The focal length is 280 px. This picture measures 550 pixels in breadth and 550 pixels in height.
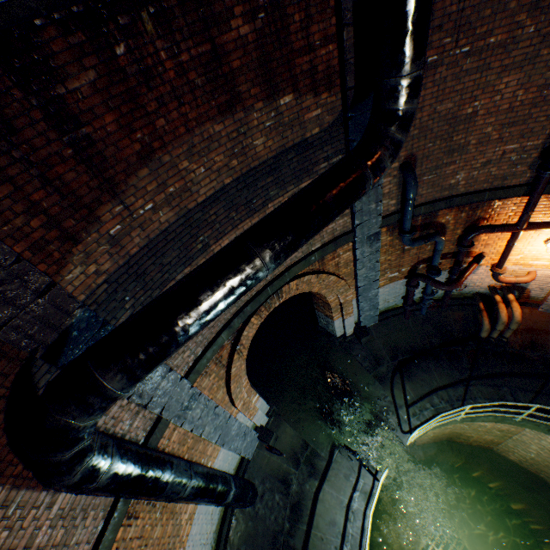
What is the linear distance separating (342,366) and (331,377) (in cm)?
54

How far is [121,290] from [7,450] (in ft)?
6.47

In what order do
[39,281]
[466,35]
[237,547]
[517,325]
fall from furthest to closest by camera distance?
[517,325] → [237,547] → [466,35] → [39,281]

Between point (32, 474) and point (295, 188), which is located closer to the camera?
point (32, 474)

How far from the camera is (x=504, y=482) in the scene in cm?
1252

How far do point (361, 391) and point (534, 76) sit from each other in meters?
8.39

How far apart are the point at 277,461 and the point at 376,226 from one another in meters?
7.11

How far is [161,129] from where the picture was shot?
340 centimetres

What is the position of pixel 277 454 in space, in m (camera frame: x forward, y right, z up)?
(7.91, 0.06, -5.16)

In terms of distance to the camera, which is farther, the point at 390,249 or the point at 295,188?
the point at 390,249

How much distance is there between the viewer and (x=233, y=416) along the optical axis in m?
6.61

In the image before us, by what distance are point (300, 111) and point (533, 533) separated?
799 inches

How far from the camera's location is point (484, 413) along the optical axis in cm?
739

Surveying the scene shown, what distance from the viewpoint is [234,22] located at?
3314 millimetres

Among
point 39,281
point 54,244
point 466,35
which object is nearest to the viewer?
point 39,281

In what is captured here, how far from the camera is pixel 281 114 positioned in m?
4.24

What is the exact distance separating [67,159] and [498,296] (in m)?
10.6

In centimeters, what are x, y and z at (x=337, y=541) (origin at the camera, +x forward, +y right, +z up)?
(671, 152, -651)

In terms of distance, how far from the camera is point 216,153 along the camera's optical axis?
3.99 m

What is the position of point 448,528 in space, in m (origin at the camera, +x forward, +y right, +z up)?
(13.85, 8.72, -12.79)

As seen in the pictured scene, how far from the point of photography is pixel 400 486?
597 inches

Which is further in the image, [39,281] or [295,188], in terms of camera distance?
[295,188]

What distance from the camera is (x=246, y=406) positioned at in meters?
7.20
